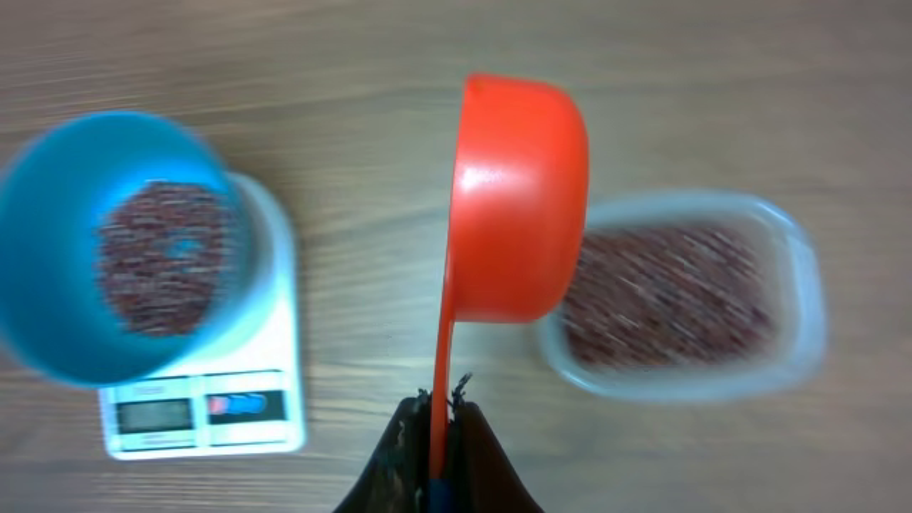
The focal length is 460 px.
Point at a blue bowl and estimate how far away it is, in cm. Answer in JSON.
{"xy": [87, 166], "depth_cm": 31.1}
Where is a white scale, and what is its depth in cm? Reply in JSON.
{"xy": [217, 406], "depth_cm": 34.5}
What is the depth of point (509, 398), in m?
0.346
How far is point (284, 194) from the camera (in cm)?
37.8
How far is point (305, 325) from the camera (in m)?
0.365
